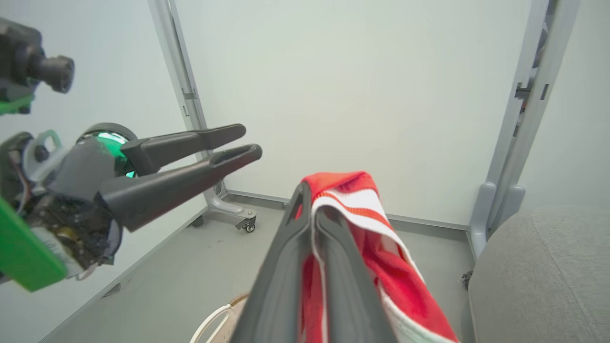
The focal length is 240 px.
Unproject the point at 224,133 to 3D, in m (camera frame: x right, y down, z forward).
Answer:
(-0.065, -0.030, 0.191)

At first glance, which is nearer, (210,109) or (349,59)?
(349,59)

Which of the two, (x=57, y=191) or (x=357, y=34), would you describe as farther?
(x=357, y=34)

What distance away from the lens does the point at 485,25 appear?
0.484 metres

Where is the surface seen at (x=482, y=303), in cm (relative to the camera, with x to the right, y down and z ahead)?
(30.5, 22.9, 38.7)

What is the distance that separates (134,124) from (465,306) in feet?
3.164

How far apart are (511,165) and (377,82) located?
40.1 cm

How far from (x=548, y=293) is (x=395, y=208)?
0.492 m

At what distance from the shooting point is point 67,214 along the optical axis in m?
0.102

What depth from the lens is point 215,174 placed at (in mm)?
140

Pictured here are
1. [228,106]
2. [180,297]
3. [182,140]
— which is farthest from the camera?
[228,106]

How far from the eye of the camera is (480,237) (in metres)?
0.630

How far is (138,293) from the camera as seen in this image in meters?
0.662

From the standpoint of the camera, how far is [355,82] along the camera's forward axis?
24.88 inches

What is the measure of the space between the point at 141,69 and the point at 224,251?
598 mm

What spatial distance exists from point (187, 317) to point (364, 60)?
80.4 cm

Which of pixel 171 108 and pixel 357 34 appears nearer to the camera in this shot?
pixel 357 34

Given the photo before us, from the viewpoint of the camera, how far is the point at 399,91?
1.981ft

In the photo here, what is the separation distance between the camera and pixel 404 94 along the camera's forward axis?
60.1cm

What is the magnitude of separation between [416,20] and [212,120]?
0.706m

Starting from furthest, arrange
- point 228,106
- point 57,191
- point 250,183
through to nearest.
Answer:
point 250,183, point 228,106, point 57,191

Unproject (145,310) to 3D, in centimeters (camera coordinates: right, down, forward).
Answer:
(-42.8, 37.9, 61.0)

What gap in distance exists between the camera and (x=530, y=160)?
556 millimetres
